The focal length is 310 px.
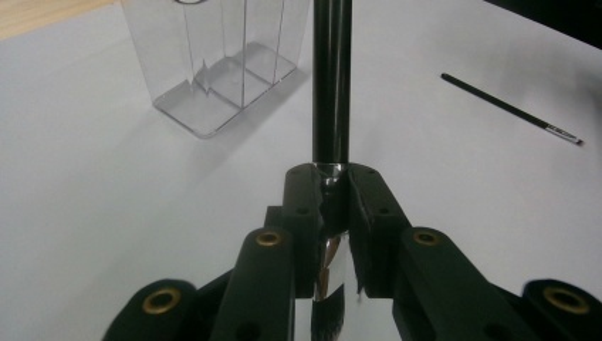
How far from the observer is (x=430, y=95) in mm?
307

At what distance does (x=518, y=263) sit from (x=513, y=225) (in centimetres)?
3.1

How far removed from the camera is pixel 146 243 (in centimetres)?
17.9

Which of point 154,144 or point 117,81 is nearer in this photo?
point 154,144

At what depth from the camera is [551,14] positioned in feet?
1.632

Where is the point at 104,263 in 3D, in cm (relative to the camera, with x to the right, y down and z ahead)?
(-10.9, 5.1, 16.9)

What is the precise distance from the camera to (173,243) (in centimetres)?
18.1

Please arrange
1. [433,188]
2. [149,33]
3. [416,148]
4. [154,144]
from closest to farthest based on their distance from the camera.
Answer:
[149,33], [154,144], [433,188], [416,148]

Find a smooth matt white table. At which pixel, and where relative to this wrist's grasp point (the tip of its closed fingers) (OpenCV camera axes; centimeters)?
(92,213), offset (-13.5, 1.8, 7.0)

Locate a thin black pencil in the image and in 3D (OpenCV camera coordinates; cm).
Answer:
(507, 107), at (21.3, -6.6, 31.5)

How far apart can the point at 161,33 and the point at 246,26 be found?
50 millimetres

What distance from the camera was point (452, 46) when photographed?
371 millimetres

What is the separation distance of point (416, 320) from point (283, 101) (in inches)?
8.92

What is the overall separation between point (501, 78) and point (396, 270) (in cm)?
36.6

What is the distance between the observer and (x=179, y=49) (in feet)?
0.567

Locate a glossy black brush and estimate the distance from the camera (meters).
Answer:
(330,78), 0.078 meters

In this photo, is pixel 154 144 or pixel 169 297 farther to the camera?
pixel 154 144

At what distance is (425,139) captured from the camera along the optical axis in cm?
26.9

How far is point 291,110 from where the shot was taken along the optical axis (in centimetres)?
26.3

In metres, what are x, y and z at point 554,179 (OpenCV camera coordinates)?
(0.222, 0.007, 0.268)
